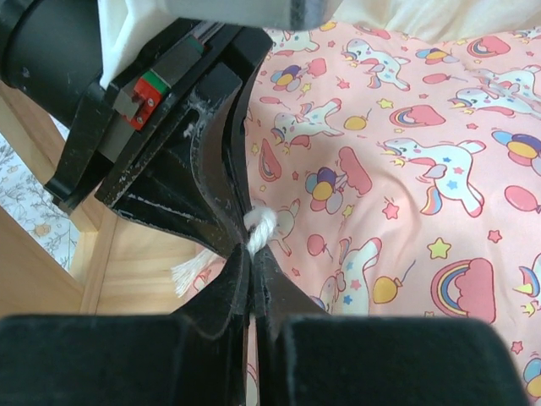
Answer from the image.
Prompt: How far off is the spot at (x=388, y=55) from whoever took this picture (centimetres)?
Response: 30.2

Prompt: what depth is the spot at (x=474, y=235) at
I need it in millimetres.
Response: 183

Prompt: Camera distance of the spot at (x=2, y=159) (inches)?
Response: 19.8

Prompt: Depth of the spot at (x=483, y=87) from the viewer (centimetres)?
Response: 25.2

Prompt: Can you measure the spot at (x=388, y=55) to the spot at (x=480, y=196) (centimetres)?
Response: 16.3

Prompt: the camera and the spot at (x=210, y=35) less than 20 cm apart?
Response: Yes

